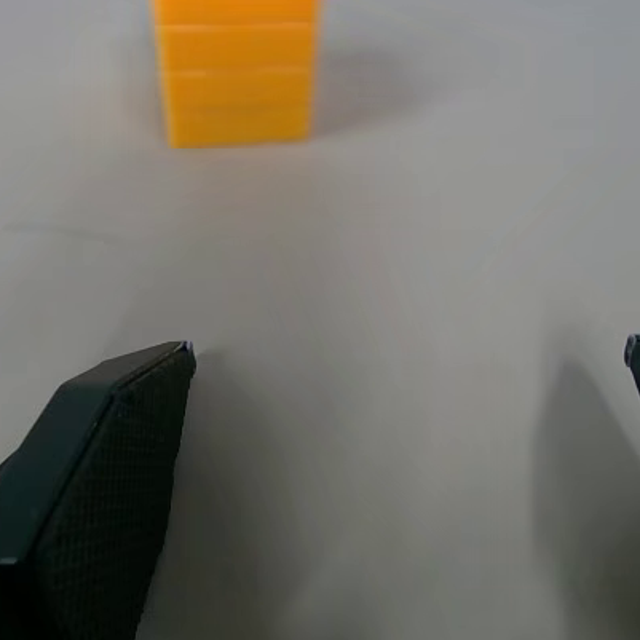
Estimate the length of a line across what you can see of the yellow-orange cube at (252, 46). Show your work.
Actual size ≈ 3.0 cm
Edges: (157, 46), (316, 46)
Size in the image = 316 − 157 = 159 px
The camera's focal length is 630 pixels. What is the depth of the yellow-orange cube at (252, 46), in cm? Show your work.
Depth = focal length × actual size / size in the image = 630 × 3.0 / 159 = 11.9 cm
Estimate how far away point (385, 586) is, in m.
0.088
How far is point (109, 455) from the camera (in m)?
0.068
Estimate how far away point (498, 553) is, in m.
0.093
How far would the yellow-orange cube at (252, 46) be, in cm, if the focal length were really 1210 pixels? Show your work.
Depth = focal length × actual size / size in the image = 1210 × 3.0 / 159 = 22.8 cm
